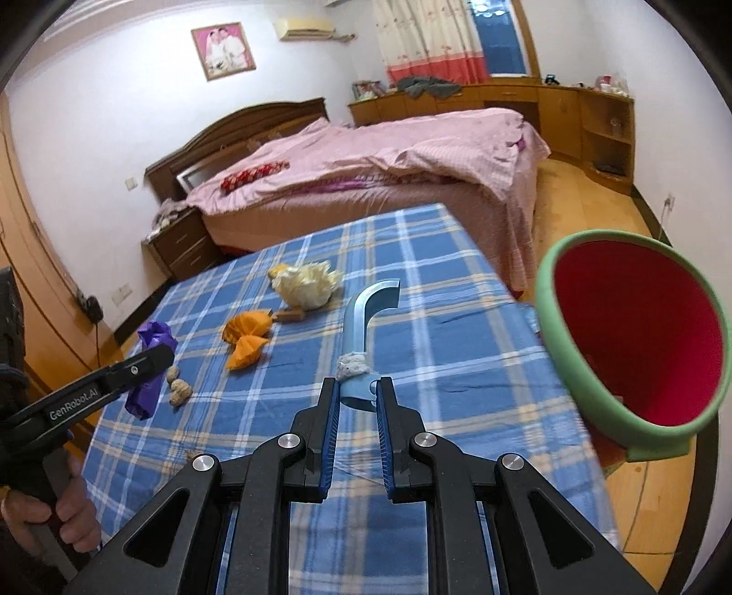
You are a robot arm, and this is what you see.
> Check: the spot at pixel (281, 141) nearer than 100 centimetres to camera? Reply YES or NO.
NO
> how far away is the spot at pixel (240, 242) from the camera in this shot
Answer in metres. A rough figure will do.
1.57 metres.
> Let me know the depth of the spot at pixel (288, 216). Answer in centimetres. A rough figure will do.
Estimated at 116 centimetres.
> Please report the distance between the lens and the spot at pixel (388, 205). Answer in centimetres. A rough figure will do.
The spot at pixel (388, 205) sits about 86 centimetres away.
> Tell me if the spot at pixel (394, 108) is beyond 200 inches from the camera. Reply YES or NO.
NO
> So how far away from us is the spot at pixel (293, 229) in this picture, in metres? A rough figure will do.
Estimated at 1.20 metres.
